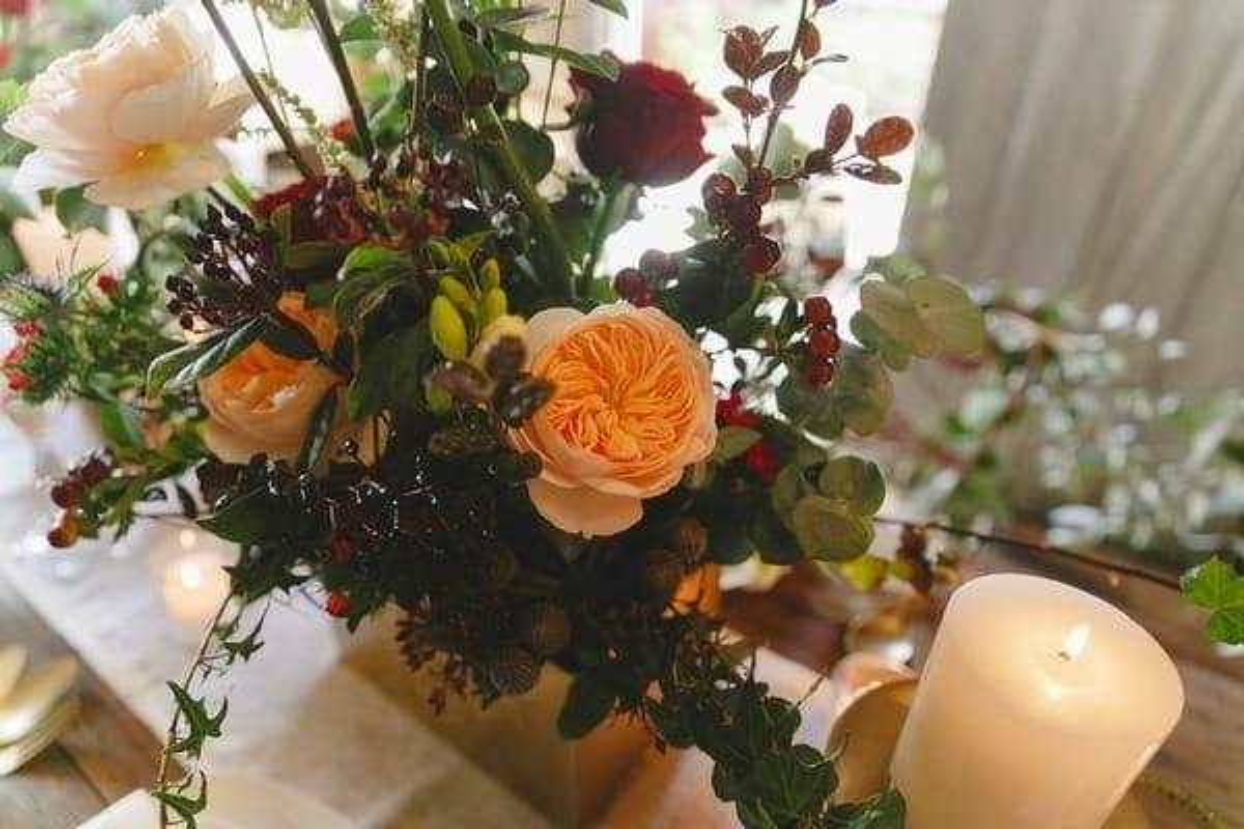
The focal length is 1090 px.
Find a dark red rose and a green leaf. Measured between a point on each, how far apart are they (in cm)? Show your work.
Dark red rose: at (641, 125), depth ≈ 50.4 cm
Green leaf: at (558, 54), depth ≈ 47.0 cm
Offset in the image plane ≈ 4.2 cm
Depth offset = 50.4 - 47.0 = 3.4 cm
Total distance = √(offset in the image plane² + depth offset²) = √(4.2² + 3.4²) = 5.4 cm
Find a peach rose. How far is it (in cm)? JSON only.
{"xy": [614, 413], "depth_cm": 42.9}
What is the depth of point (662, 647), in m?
0.530
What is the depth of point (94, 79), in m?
0.443
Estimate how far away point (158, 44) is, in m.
0.451
